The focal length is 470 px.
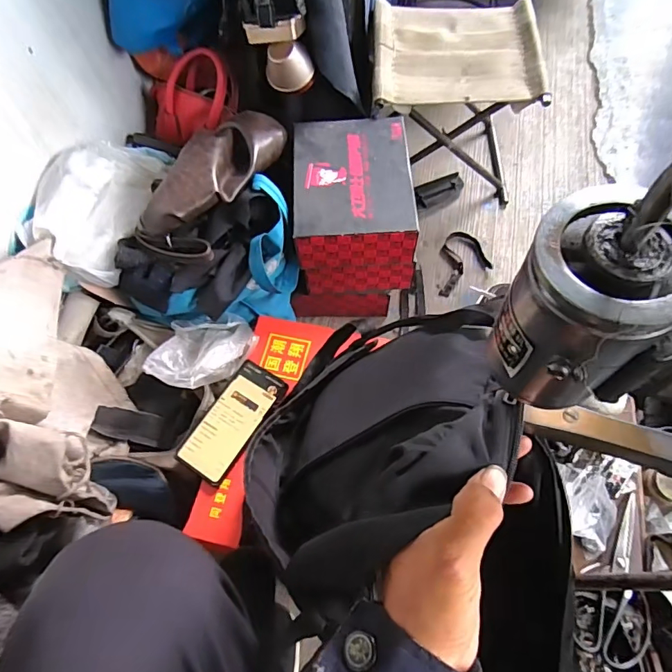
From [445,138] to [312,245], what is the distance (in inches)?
13.27

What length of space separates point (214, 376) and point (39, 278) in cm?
23.7

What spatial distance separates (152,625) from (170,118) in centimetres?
75.8

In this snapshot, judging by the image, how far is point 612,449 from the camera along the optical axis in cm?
31.1

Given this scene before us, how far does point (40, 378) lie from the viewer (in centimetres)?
55.3

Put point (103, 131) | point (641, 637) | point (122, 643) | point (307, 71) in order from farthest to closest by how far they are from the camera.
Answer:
point (103, 131) → point (307, 71) → point (641, 637) → point (122, 643)

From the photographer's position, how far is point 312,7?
1.969 ft

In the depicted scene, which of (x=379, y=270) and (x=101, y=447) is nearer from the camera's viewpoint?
(x=101, y=447)

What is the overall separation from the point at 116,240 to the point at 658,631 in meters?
0.812

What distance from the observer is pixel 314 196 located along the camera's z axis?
0.628 metres

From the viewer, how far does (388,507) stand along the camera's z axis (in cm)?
28.0

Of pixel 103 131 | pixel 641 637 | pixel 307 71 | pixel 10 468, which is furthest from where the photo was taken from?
pixel 103 131

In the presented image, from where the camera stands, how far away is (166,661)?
0.843ft

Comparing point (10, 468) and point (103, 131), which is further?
point (103, 131)

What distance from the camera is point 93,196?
2.091 ft

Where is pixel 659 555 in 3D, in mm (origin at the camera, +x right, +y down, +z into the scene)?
(396, 268, 578)

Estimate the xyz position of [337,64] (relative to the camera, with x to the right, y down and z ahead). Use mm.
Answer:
(1, -374, 649)

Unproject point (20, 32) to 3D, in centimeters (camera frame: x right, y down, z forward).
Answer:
(-38.4, -36.8, 57.5)

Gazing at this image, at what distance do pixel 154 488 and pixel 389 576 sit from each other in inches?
17.27

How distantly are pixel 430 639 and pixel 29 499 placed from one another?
1.294ft

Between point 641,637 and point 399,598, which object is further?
point 641,637

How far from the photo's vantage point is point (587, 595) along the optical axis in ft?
1.849

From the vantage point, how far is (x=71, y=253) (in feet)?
1.936
